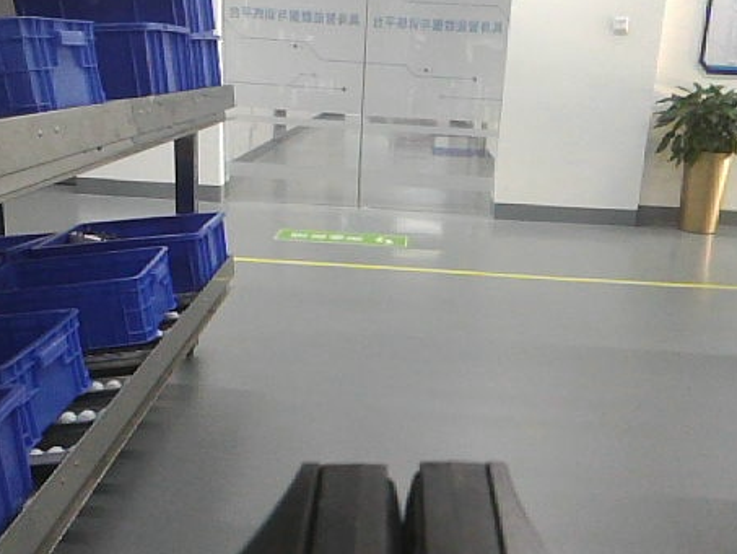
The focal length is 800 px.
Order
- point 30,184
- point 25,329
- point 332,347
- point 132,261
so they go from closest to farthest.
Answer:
point 30,184 → point 25,329 → point 132,261 → point 332,347

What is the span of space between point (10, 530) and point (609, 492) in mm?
1386

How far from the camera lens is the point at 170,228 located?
2.44m

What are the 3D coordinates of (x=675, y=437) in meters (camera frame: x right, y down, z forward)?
(0.871, 0.455, 2.243)

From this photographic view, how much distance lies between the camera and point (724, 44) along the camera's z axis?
199.81 inches

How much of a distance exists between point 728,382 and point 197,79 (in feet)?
6.37

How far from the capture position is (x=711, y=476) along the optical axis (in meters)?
2.04

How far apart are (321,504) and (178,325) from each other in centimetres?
189.8

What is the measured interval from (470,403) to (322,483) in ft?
7.72

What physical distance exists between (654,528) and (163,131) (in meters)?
1.39

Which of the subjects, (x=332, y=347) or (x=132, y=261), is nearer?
(x=132, y=261)

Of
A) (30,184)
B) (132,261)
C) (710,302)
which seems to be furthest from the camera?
(710,302)

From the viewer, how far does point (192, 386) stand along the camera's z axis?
2462mm

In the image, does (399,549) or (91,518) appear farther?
(91,518)

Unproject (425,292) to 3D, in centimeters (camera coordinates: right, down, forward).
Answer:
(25.7, 7.2, 352.9)

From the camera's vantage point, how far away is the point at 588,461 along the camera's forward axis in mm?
2086

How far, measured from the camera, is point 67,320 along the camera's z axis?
1.54 meters

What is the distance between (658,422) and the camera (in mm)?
2324

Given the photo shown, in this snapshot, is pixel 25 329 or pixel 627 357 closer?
pixel 25 329

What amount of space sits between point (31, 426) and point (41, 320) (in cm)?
26.9

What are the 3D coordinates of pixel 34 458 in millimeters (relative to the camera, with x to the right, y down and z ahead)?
(-527, 289, 1287)

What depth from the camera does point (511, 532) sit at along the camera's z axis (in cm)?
9.7

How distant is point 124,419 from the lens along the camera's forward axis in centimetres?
154.0
